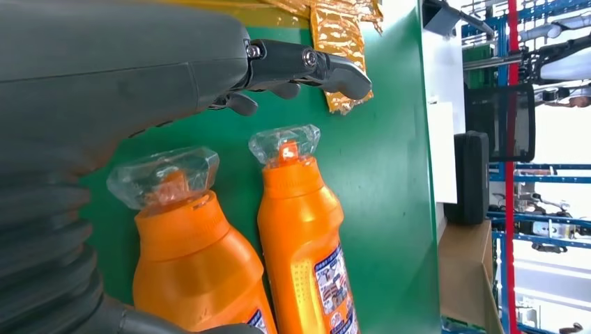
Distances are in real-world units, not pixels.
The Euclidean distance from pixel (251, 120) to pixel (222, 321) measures 16 centimetres.
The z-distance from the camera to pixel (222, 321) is 17 centimetres.
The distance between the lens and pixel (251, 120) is 27 centimetres.
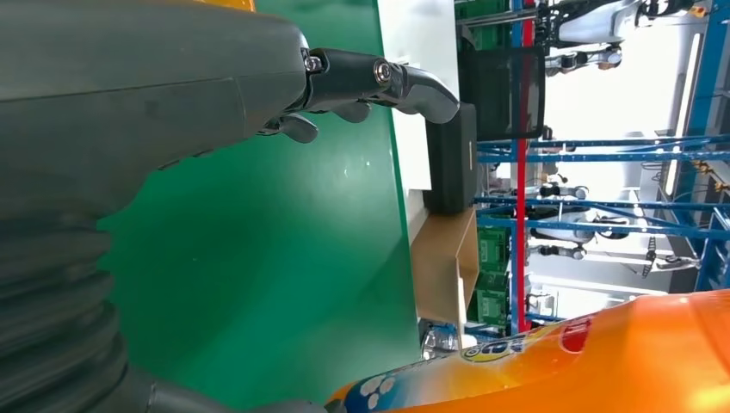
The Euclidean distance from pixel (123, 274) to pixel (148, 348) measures 7 centimetres.
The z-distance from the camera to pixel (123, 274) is 28 centimetres.
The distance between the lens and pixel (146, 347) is 30 centimetres.
